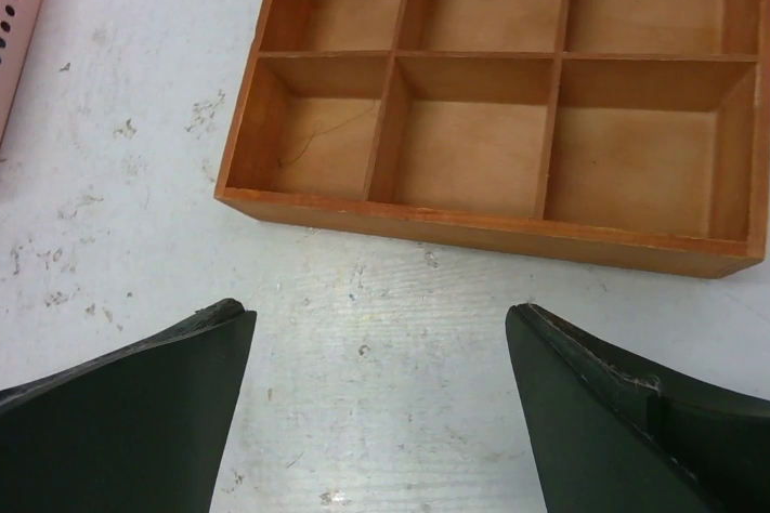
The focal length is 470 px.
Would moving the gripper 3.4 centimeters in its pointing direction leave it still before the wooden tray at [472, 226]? Yep.
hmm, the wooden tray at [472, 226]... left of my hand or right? right
